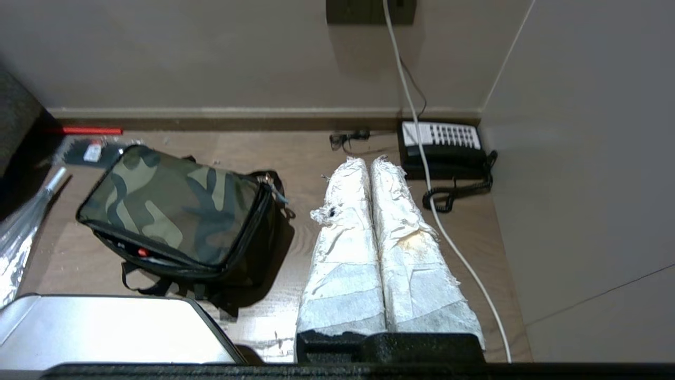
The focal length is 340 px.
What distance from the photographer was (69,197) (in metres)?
0.84

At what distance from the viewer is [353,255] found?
80mm

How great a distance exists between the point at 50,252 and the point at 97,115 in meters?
0.37

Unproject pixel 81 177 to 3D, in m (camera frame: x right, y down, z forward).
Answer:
(-0.670, -0.036, 0.874)

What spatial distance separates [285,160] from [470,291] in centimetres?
53.7

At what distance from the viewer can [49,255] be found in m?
0.76

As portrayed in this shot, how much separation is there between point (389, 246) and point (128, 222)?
0.65 metres

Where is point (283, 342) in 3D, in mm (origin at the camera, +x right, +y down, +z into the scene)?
(-110, 295, 667)

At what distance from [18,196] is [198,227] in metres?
0.59

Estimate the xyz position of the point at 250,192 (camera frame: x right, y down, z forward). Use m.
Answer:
(-0.168, 0.002, 0.643)

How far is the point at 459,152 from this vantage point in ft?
2.66

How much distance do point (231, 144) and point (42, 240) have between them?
1.582 ft

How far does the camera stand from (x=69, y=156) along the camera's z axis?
901mm

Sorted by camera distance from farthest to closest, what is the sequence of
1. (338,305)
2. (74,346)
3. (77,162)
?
1. (77,162)
2. (74,346)
3. (338,305)

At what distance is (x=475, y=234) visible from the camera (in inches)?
30.52

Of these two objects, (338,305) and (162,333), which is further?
(162,333)

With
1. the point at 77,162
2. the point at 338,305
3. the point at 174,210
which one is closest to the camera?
the point at 338,305

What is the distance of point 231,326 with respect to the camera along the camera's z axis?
2.246 ft

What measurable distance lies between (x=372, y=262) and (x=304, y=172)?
80.1 centimetres

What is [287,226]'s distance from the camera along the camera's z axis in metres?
0.80

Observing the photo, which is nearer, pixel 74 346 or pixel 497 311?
pixel 74 346

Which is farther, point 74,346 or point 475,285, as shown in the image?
point 475,285

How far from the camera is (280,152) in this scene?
902mm
